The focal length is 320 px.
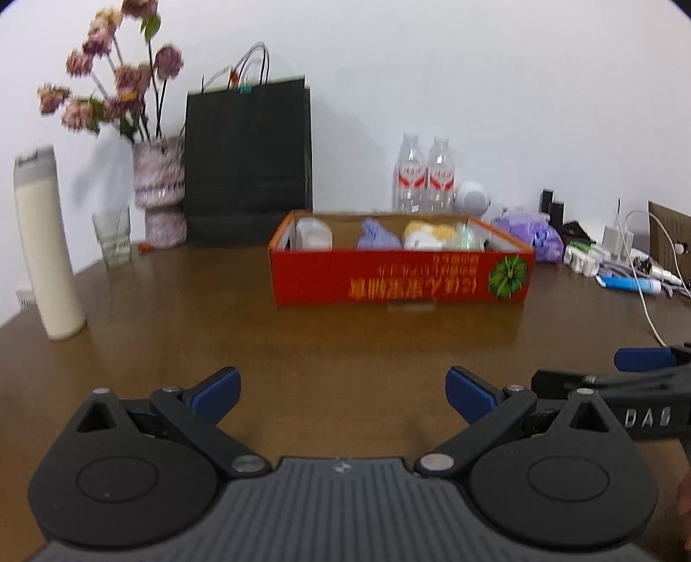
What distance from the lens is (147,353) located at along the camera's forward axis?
0.275 meters

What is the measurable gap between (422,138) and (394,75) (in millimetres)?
156

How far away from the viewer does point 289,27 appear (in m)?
0.533

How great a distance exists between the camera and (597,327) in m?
0.320

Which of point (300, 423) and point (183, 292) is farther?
point (183, 292)

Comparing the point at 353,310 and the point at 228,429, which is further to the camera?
the point at 353,310

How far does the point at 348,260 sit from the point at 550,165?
0.661m

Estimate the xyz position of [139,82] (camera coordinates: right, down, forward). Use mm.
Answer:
(-375, -379, 408)

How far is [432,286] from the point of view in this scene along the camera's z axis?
0.367 metres

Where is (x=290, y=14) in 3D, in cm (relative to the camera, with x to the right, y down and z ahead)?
(-12.1, -61.5, 51.8)

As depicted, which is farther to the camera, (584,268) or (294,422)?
(584,268)

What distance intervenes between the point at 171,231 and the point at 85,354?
417mm

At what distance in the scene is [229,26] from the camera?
521mm

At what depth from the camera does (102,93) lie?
0.540 metres

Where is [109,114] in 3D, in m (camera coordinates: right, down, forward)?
(-0.481, -0.358, 0.453)

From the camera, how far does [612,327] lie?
316 millimetres

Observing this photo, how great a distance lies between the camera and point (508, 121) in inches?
24.17

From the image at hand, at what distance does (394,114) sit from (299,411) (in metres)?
0.632

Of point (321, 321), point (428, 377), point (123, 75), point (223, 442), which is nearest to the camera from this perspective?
point (223, 442)

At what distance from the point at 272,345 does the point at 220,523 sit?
26.3 centimetres

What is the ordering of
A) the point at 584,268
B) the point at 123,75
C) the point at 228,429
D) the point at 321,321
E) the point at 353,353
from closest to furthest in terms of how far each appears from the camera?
the point at 228,429 < the point at 353,353 < the point at 321,321 < the point at 123,75 < the point at 584,268

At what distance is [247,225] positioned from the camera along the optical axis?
0.600m

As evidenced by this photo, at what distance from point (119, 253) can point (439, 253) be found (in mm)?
580
